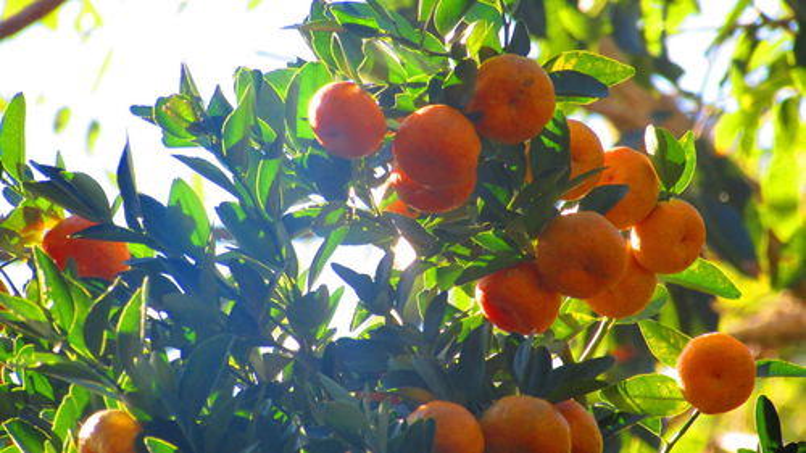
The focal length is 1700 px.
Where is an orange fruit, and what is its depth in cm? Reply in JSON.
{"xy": [581, 255], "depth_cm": 112.3}
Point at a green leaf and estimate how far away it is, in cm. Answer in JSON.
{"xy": [132, 328], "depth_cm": 107.0}
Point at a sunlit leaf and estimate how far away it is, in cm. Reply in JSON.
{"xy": [647, 395], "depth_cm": 122.5}
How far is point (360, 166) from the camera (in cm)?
121.5
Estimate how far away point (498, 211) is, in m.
1.177
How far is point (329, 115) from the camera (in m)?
1.145
